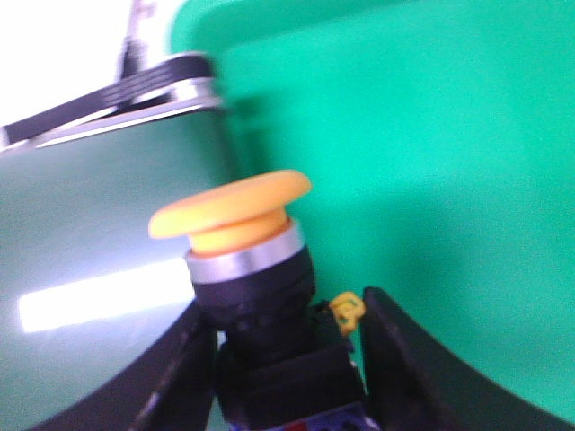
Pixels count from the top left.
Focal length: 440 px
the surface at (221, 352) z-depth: 8.3 centimeters
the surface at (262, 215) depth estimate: 9.3 centimeters
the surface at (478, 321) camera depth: 23.9 centimeters
